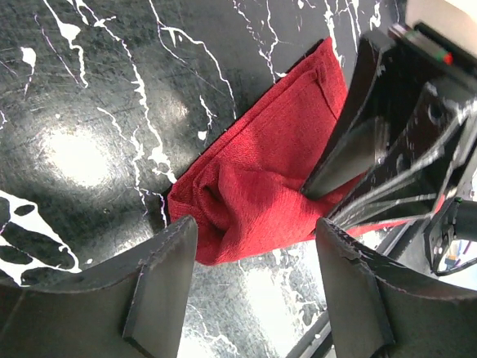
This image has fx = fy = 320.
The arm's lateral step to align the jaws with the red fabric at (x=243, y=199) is 0.9 centimetres left.
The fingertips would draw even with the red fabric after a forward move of 2.8 centimetres.
